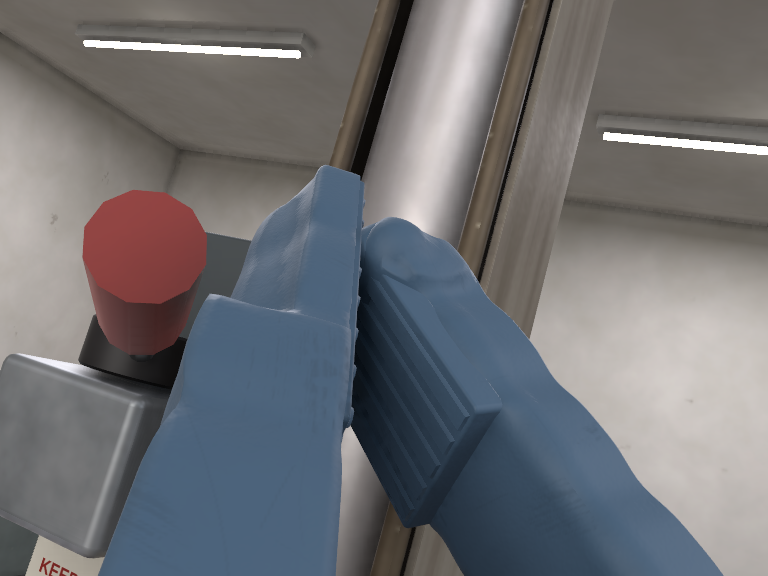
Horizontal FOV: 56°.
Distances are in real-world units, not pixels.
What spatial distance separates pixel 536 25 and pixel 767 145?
2694 millimetres

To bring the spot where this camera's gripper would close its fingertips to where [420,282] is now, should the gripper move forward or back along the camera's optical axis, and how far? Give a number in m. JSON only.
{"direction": "back", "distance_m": 0.032}

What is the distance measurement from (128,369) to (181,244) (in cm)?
11.9

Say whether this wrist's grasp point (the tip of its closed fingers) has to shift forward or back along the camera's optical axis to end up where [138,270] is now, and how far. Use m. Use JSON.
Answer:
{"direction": "back", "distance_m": 0.021}

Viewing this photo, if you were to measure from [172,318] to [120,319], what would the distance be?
0.034 ft

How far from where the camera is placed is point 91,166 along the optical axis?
14.195 ft

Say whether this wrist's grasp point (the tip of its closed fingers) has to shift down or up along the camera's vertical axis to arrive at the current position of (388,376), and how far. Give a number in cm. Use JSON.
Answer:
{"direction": "down", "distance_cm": 2.4}

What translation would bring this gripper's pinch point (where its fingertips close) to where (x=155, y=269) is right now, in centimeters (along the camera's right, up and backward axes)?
(-3.3, -0.6, 2.0)

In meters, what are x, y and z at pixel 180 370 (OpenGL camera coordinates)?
(-0.024, -0.010, -0.084)

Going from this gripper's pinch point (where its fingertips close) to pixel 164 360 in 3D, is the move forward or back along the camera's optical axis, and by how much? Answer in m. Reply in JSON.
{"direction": "forward", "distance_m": 0.091}

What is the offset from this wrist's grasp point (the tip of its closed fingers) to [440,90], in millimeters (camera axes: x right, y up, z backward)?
(25, 48, -56)

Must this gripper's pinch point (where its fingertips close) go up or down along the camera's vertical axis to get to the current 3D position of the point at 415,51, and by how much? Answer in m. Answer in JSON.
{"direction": "up", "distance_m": 0.062}

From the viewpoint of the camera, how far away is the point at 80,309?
14.605 ft

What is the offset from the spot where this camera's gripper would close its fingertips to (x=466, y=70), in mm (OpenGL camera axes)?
(32, 53, -55)

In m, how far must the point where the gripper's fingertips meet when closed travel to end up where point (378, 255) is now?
0.03

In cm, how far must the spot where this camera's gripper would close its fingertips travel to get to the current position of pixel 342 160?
7.1

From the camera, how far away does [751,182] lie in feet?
9.73

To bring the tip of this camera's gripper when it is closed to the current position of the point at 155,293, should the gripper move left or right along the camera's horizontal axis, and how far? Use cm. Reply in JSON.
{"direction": "left", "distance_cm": 3.3}

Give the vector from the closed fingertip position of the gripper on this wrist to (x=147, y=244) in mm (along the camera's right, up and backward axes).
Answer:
(-35, -1, 19)

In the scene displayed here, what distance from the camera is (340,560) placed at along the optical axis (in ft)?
0.61
